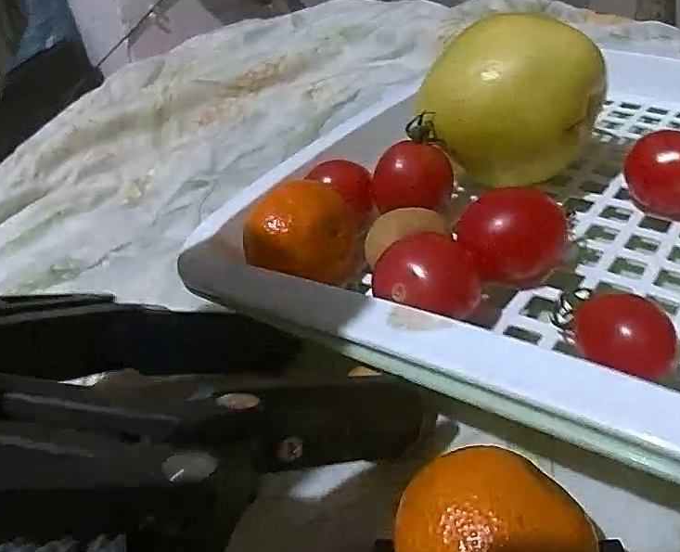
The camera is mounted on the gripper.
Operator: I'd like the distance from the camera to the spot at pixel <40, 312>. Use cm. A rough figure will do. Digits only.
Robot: 15
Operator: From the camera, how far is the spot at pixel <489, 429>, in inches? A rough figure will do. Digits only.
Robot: 5
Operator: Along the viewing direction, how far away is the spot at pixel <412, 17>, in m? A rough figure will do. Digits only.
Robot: 0.41
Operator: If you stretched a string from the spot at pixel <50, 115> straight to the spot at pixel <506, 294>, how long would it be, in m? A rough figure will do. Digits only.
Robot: 0.74
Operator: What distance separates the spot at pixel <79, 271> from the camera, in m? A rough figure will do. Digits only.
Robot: 0.30
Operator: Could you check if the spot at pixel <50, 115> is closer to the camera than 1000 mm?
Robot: Yep
